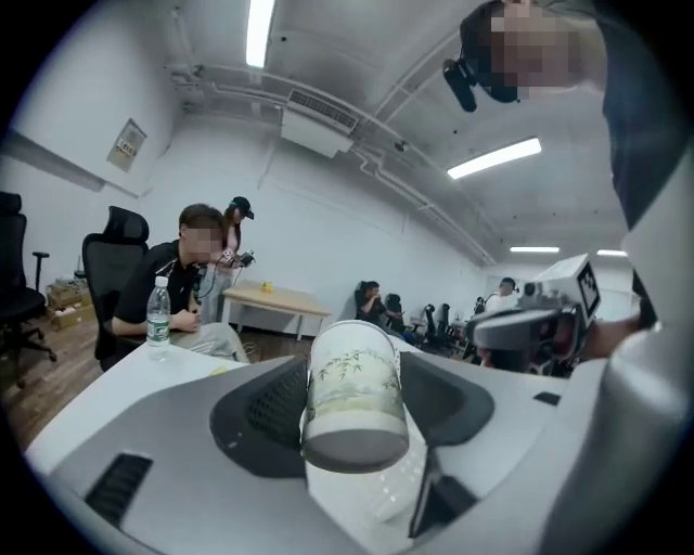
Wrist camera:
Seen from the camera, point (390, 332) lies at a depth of 2.2 m.
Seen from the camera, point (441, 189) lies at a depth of 3.1 m.
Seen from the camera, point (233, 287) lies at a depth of 1.4 m.
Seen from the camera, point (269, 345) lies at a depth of 1.9 m.
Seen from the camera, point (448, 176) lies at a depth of 2.0 m.
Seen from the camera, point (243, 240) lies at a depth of 2.0 m.
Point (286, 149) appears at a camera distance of 2.1 m.
